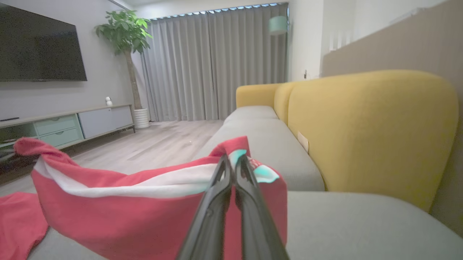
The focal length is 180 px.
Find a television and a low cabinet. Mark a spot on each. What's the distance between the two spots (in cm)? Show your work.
Television: at (39, 47), depth ≈ 182.2 cm
Low cabinet: at (72, 124), depth ≈ 196.7 cm
Offset across the image ≈ 89.0 cm
Depth offset = 196.7 - 182.2 = 14.5 cm
Total distance = √(offset across the image² + depth offset²) = √(89.0² + 14.5²) = 90.2 cm
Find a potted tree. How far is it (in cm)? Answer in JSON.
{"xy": [124, 35], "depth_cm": 279.2}
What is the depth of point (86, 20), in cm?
242.9
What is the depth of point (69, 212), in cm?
14.8
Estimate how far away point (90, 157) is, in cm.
193.0
